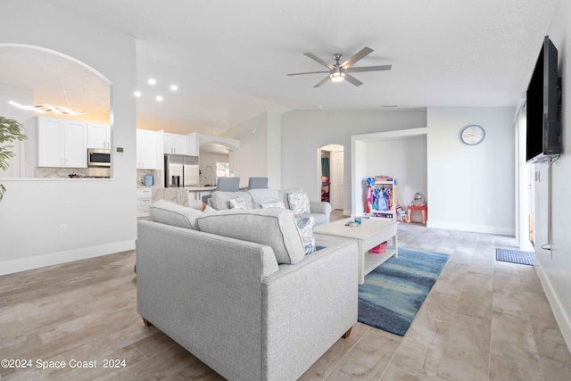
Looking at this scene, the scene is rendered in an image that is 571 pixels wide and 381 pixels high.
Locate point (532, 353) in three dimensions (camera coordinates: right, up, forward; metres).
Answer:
(1.50, -0.99, 1.64)

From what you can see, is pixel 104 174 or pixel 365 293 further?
pixel 104 174

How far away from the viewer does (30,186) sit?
3.14 m

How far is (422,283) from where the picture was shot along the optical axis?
2.70 metres

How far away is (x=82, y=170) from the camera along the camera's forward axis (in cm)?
576

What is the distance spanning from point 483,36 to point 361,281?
2784mm

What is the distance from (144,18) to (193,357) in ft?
12.2

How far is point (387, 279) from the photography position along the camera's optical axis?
9.19 feet

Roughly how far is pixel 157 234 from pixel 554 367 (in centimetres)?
245

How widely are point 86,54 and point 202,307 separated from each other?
3.79 metres

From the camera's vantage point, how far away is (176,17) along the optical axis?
10.4 ft

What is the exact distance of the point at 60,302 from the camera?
2273 millimetres

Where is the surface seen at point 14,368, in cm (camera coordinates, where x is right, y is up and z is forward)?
(-150, -99, 150)

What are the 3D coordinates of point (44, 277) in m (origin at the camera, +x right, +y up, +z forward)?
(-2.56, -0.92, 2.86)

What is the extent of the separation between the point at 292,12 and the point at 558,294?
3394mm

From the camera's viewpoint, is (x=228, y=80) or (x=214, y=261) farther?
(x=228, y=80)

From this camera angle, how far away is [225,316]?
1275 mm

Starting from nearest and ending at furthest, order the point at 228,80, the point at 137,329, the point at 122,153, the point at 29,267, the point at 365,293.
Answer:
the point at 137,329 < the point at 365,293 < the point at 29,267 < the point at 122,153 < the point at 228,80

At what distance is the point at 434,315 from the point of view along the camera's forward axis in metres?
2.10

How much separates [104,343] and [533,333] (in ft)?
9.38

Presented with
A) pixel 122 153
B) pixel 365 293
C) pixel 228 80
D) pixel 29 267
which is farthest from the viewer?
pixel 228 80

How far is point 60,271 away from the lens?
9.93 feet

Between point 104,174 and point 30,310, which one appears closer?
point 30,310
